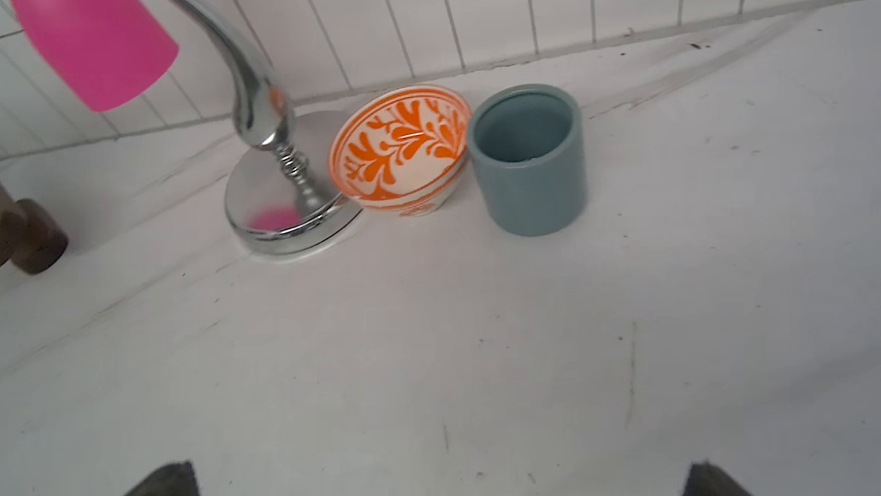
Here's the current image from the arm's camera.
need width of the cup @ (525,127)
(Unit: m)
0.069 m

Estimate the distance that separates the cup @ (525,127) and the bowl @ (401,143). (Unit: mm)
116 mm

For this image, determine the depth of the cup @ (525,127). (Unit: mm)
353 mm

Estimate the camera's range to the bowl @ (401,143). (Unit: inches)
16.6 in

